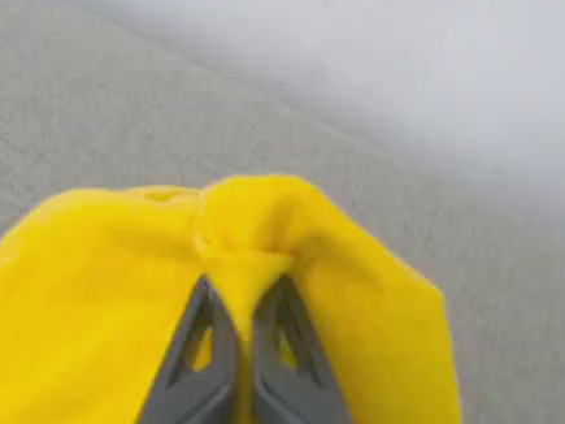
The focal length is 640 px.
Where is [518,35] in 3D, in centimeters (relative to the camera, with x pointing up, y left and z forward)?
(10.1, -13.4, 37.2)

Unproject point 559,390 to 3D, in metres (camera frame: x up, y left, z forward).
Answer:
(-0.081, -0.125, 0.299)

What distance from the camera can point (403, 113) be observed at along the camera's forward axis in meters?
0.45

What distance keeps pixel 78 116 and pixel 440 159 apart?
0.27 metres

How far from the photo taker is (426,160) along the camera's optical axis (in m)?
0.48

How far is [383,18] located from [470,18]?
2.09 inches

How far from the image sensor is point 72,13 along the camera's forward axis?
371mm

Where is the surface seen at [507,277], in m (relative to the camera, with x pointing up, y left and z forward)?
(-0.033, -0.112, 0.331)

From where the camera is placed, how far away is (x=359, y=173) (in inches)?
13.68

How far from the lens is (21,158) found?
293mm

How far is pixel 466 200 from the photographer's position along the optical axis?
0.36 meters

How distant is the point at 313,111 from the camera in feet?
1.60

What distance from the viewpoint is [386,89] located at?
0.44 m

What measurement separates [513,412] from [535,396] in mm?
16

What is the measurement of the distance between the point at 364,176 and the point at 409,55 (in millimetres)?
112

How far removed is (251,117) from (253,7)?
120mm

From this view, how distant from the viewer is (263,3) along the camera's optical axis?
0.43 metres
